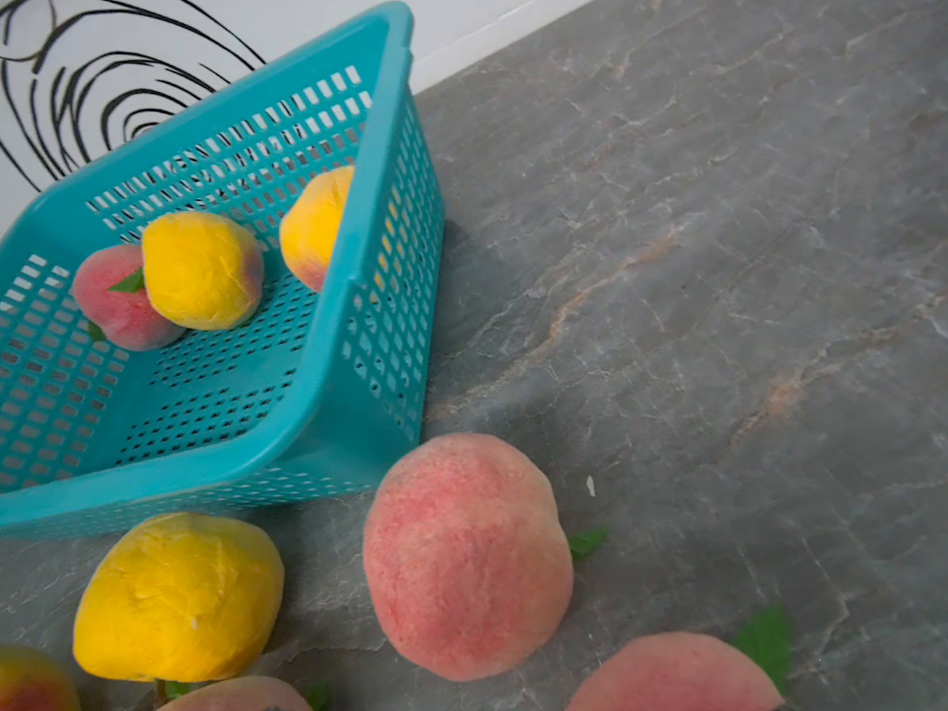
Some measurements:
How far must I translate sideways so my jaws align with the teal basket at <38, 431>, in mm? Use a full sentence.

The horizontal offset in the image from the tool tip to the teal basket at <38, 431> is 351 mm left.

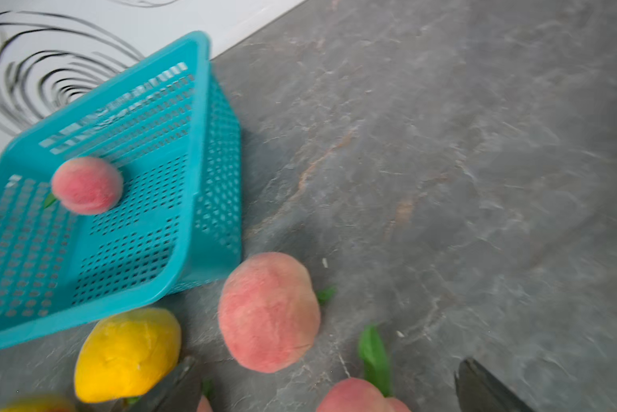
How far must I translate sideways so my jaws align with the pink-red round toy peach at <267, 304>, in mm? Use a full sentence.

The horizontal offset in the image from the tool tip to the pink-red round toy peach at <267, 304> is 49 mm left.

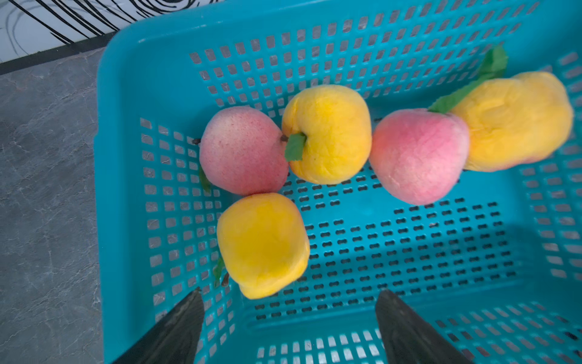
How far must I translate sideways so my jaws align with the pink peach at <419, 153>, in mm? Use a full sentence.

The horizontal offset in the image from the tool tip to the pink peach at <419, 153> is 91 mm right.

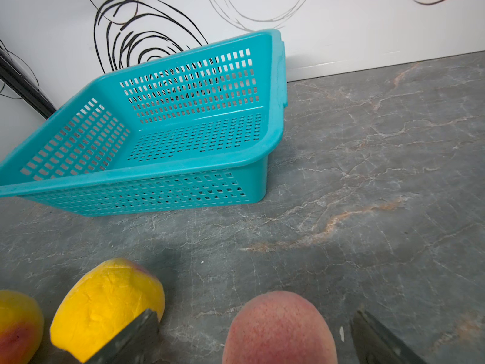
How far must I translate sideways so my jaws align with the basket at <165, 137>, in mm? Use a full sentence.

The horizontal offset in the image from the tool tip to the basket at <165, 137> is 182 mm left.

